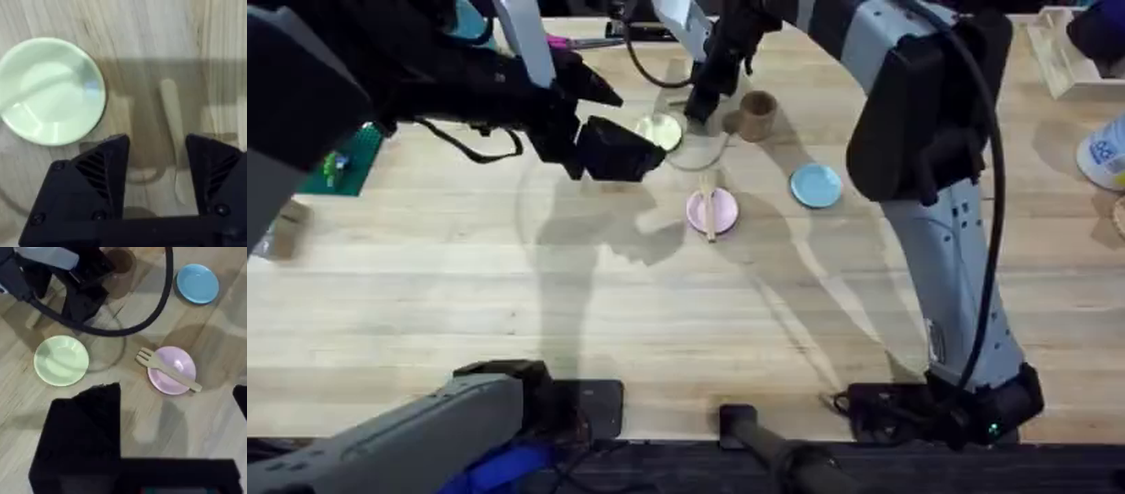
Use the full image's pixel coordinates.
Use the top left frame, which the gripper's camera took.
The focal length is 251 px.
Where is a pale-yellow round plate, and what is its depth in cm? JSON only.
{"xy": [48, 90], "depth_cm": 19.0}
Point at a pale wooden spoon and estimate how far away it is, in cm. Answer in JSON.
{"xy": [171, 120], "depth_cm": 20.7}
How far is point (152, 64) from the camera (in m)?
0.198
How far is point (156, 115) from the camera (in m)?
0.205
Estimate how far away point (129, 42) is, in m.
0.193
